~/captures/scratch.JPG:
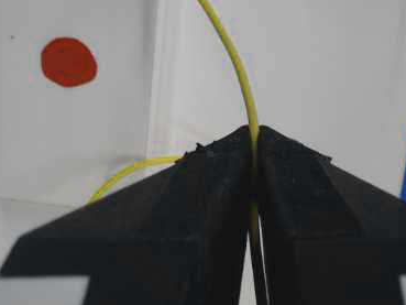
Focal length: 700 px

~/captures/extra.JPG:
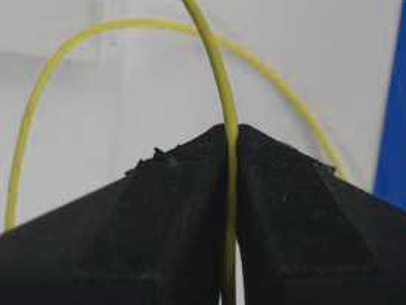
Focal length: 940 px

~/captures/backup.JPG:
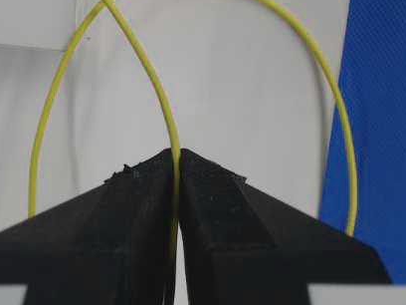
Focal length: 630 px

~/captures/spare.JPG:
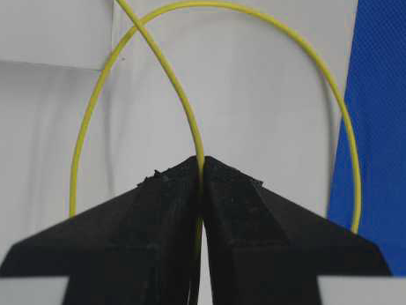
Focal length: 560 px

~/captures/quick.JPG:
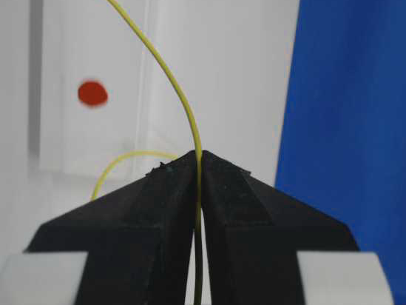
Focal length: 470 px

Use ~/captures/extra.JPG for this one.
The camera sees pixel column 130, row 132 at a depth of 302 mm.
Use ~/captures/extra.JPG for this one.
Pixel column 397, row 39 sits 297 mm from the camera.
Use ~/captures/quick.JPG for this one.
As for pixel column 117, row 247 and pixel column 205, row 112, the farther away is pixel column 205, row 112.
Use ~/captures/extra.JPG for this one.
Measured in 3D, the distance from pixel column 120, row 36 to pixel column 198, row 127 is 39 mm.
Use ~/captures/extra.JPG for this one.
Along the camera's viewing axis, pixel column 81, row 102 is 299 mm out.
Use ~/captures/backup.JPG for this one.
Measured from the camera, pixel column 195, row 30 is 222 mm away.
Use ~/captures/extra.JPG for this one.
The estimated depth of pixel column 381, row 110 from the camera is 303 mm.
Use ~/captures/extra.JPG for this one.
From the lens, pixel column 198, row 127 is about 301 mm away.
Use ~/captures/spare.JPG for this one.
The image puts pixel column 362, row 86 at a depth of 230 mm.
